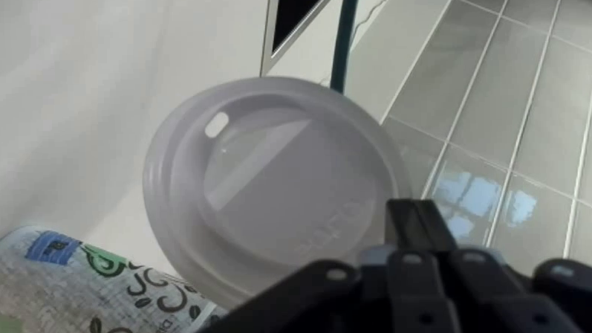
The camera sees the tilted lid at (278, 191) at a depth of 8 inches.
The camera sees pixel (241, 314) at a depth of 4 inches.
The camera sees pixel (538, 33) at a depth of 42 inches.
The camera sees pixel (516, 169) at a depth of 31 inches.
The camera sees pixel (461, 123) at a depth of 33 inches.
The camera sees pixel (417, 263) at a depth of 5 inches.
